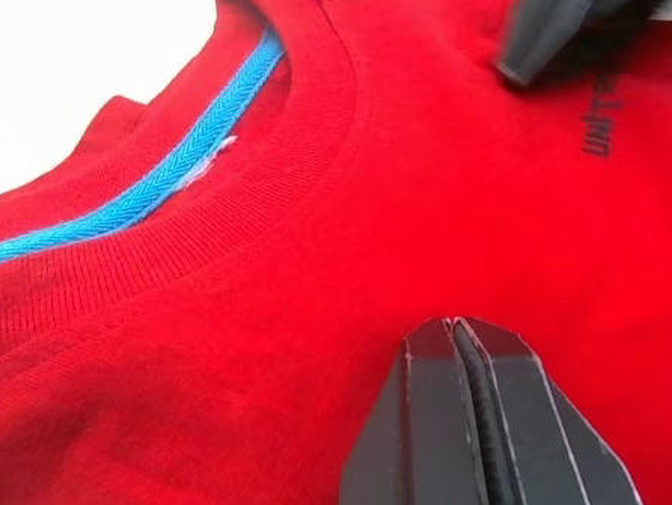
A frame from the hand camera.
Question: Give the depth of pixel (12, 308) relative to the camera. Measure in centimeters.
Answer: Roughly 10.4cm

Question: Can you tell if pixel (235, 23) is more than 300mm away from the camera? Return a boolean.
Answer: False

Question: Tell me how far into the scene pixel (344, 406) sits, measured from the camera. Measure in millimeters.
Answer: Roughly 91mm

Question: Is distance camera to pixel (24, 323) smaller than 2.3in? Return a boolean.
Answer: False

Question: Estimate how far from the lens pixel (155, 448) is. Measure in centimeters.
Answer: Roughly 9.0cm

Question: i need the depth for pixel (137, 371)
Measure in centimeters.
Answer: Roughly 9.4cm

